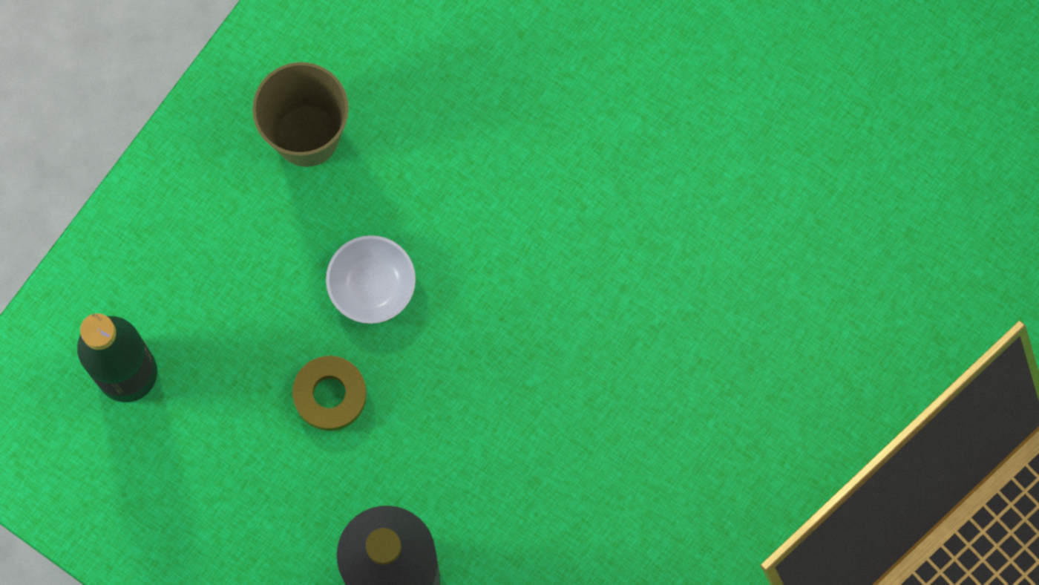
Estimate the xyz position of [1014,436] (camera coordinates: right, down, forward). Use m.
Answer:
(0.471, 0.137, 3.008)

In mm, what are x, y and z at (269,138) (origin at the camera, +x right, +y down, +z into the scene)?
(-240, -147, 3022)

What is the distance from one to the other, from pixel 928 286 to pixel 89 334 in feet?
2.703

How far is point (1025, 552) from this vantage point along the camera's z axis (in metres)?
3.018

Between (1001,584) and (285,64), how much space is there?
0.844m

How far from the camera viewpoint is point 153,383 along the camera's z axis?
10.006 feet

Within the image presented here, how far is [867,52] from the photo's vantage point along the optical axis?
10.244 ft

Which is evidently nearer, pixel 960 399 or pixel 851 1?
pixel 960 399

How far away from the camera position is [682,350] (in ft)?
10.055

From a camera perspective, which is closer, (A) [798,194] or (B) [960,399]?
(B) [960,399]

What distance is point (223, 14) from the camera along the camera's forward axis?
4011mm

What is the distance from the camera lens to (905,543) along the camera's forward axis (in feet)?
9.821

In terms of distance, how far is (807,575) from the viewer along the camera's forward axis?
2.894 m

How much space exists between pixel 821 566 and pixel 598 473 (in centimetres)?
25.8

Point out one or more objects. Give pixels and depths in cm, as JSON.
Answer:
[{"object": "bottle", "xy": [116, 358], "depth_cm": 288.7}]

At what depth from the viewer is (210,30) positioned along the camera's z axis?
4007 mm

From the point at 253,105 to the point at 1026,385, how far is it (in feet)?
2.542
